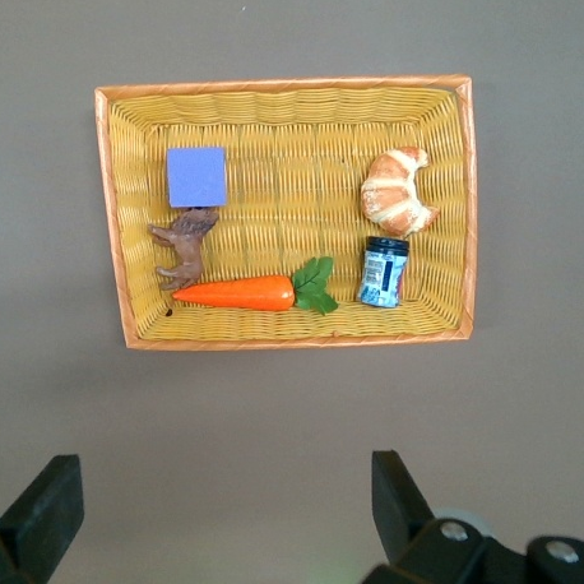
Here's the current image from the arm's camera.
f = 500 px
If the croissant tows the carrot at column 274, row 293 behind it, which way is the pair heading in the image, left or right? Right
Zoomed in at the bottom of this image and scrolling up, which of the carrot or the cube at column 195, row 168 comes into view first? The carrot
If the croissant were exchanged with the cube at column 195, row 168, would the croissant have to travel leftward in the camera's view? Yes
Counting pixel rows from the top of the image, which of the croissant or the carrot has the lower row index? The croissant
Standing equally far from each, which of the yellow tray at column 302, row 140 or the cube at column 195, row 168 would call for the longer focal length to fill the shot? The cube
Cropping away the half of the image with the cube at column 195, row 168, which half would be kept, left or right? Right
